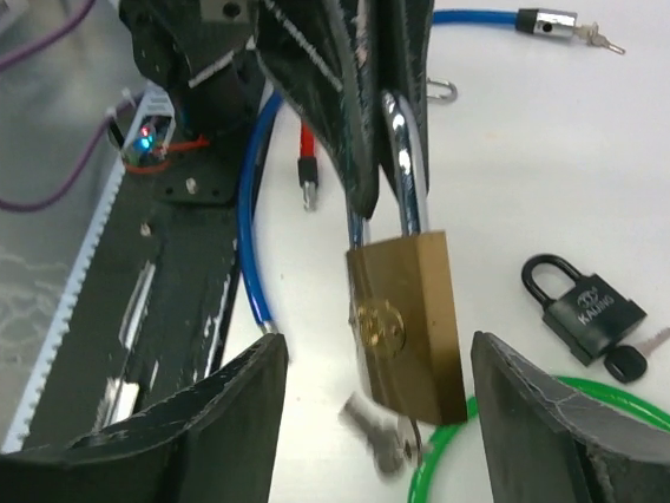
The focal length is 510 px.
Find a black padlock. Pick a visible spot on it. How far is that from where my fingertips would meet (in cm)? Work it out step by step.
Where the fingertips would meet: at (380, 342), depth ≈ 15.0 cm
Black padlock: at (591, 315), depth ≈ 35.4 cm
Ahead = object depth - fingertip depth = 35.4 - 15.0 = 20.4 cm
Right of the fingertips ≈ 14.5 cm
Down from the fingertips ≈ 0.5 cm
Total distance = √(ahead² + right² + down²) = √(20.4² + 14.5² + 0.5²) = 25.0 cm
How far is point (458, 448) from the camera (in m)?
0.337
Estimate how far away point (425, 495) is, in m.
0.318
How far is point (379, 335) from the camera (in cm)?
15.1
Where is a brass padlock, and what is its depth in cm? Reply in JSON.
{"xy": [404, 318], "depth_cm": 13.9}
